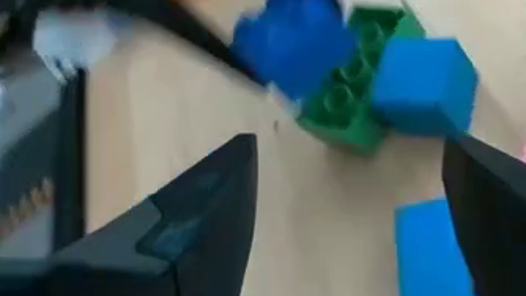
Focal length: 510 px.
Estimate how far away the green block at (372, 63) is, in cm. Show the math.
Physical span ≈ 6.7 cm
Opposite edges: (332, 143), (401, 7)
Span in the image = sqrt((401 - 332)^2 + (143 - 7)^2) = 153 px
Distance from the camera = focal length * physical span / span in the image = 510 * 6.7 / 153 = 22.3 cm
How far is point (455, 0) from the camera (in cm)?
23.9
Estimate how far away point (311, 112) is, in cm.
22.2
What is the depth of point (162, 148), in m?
0.31
